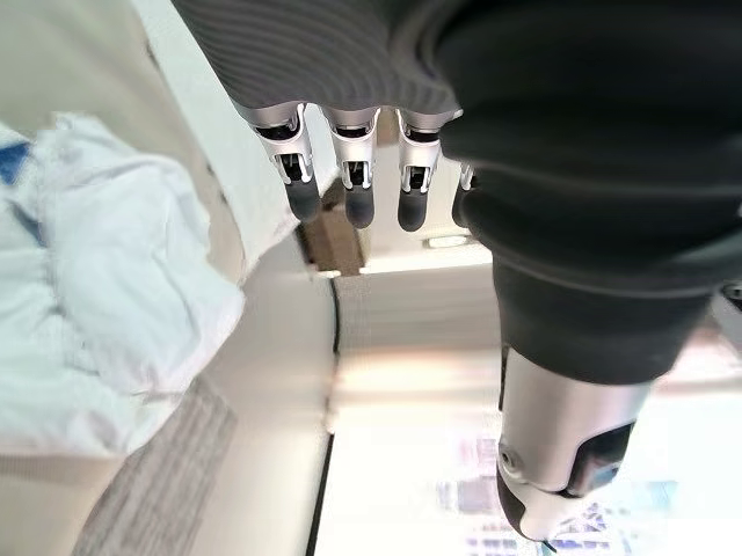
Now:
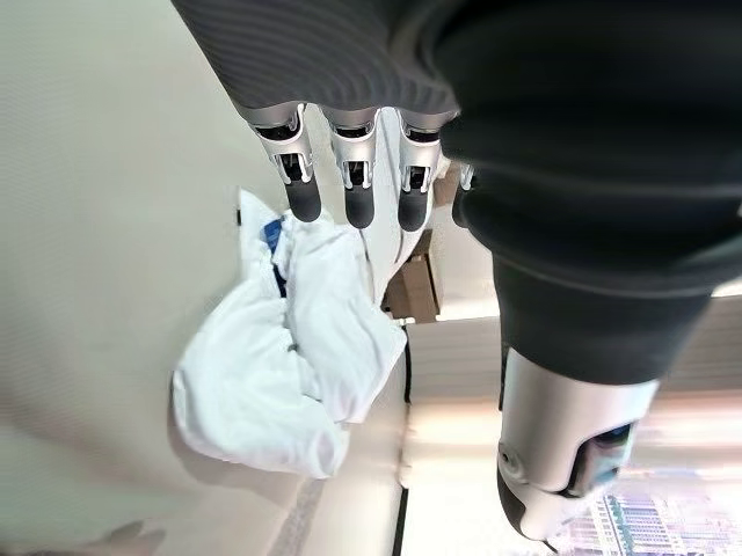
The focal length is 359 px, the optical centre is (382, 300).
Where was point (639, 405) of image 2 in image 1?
on the gripper
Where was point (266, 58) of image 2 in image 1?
on the gripper
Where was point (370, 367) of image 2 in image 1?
[179, 332]
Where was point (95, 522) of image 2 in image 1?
out of view
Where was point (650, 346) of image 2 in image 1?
on the gripper
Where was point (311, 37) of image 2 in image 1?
on the gripper
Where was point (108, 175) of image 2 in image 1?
out of view
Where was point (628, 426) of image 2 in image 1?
on the gripper
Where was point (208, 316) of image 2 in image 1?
out of view
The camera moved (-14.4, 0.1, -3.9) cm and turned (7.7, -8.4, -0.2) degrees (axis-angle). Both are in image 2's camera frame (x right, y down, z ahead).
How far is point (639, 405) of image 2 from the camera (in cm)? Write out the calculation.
In image 1: it moves with the camera, so can't triangulate
Depth by eye: about 6.0 cm
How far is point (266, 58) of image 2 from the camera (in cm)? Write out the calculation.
In image 1: it moves with the camera, so can't triangulate
Depth by eye: about 7.0 cm
